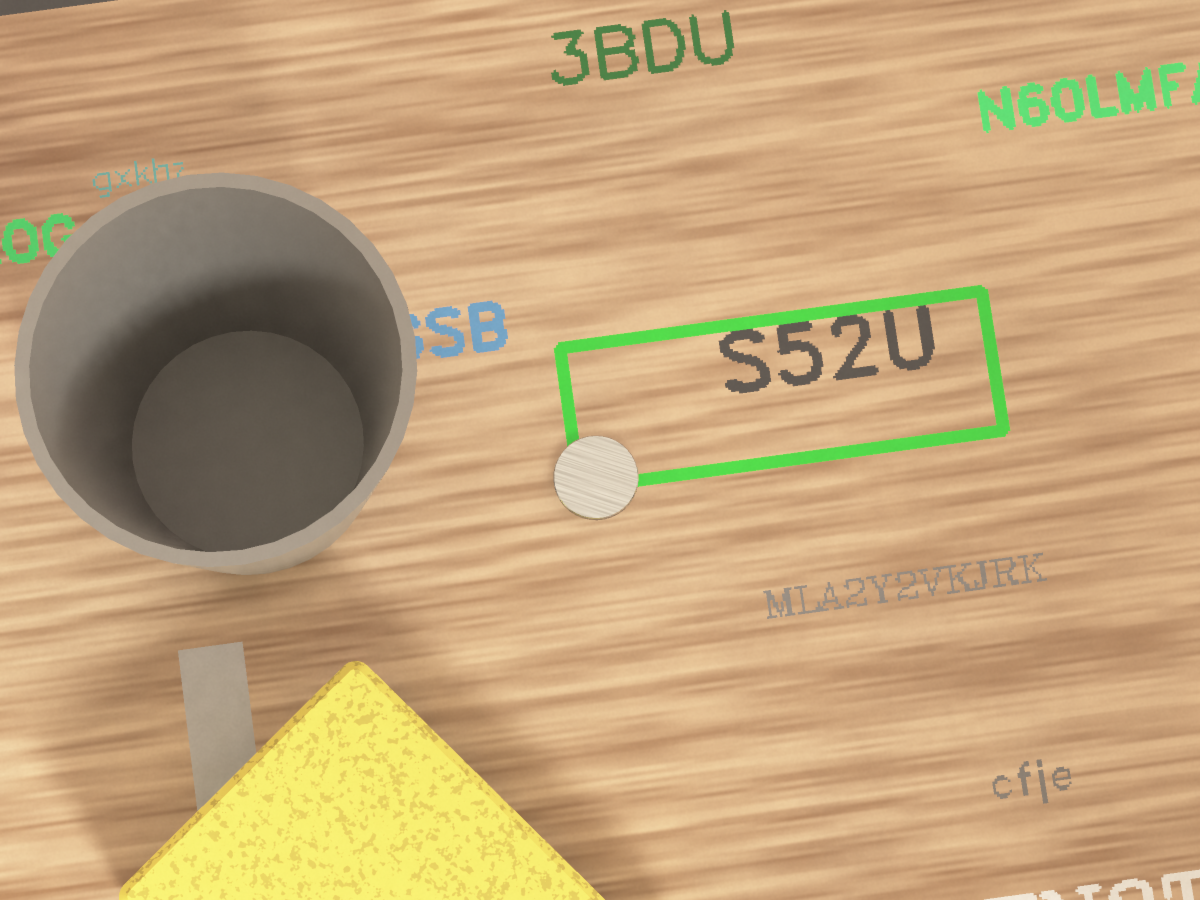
If you stretched a string from the coin at (x=595, y=477) straight to the cup at (x=216, y=372), how long would it be?
Approximately 8.6 centimetres
how far the point at (x=970, y=623) from the point at (x=217, y=238)
Approximately 18.5 centimetres
Now find how far the point at (x=956, y=547) is from the point at (x=327, y=691).
Approximately 14.4 centimetres
I'd like to know the distance between the point at (x=1084, y=765) and the point at (x=337, y=783).
Approximately 16.4 centimetres
Depth to the coin at (x=595, y=477), please.
Approximately 97.4 centimetres
What depth does the camera see the cup at (x=216, y=372) at?
Approximately 97.6 centimetres
